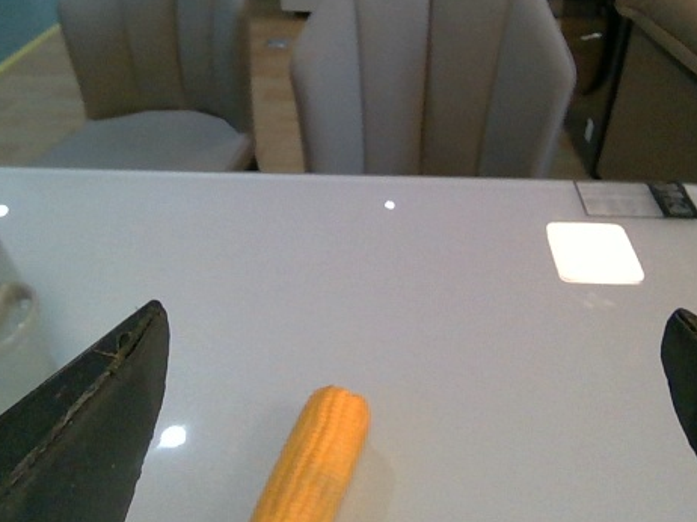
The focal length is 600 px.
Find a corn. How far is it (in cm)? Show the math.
Location: (296, 509)
Edge pixels: (278, 461), (345, 490)
Size in the image = sqrt((345 - 278)^2 + (490 - 461)^2) = 73 px
Real size ≈ 4.7 cm
Depth = focal length * real size / size in the image = 600 * 4.7 / 73 = 38.6 cm
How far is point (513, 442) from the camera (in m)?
0.456
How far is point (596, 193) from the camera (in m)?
0.750
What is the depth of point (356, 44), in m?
1.001
